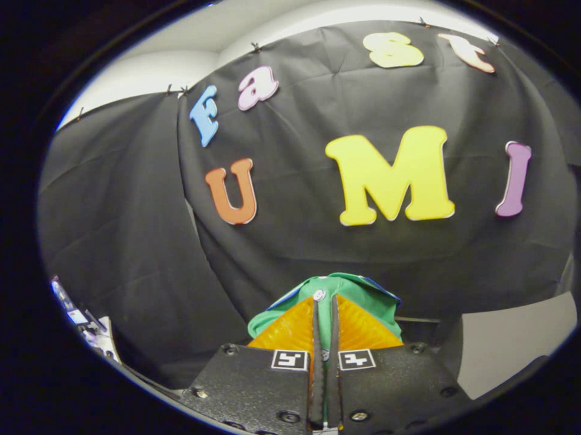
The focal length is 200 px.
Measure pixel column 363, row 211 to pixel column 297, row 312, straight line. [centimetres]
50.3
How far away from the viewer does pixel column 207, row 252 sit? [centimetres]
102.4
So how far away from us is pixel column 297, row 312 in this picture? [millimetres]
116
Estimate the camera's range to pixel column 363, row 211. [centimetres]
56.0
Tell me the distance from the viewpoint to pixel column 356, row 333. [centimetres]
8.6
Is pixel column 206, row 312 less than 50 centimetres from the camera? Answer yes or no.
No.
